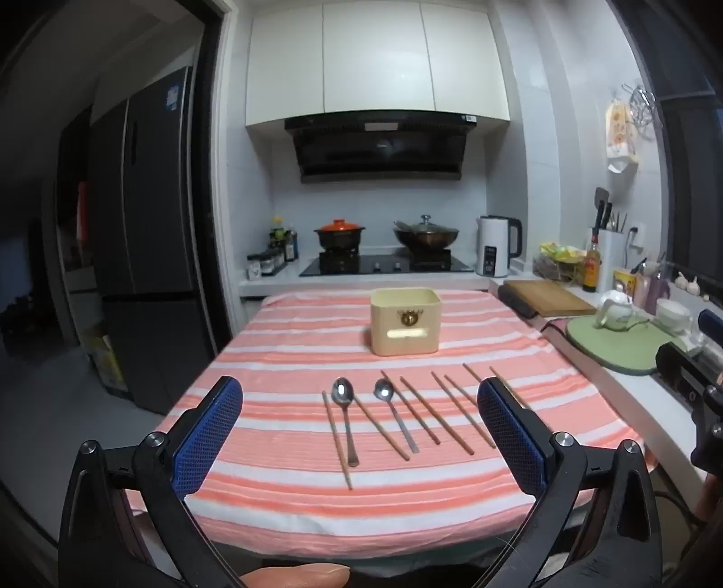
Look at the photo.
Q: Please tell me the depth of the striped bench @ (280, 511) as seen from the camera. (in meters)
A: ~0.27 m
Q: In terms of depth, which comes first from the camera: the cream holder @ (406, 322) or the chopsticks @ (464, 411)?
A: the chopsticks
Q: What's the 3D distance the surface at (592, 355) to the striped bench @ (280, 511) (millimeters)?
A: ~628 mm
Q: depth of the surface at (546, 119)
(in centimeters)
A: ~86 cm
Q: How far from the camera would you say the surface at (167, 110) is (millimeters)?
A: ~815 mm
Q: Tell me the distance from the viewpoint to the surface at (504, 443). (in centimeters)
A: ~8 cm
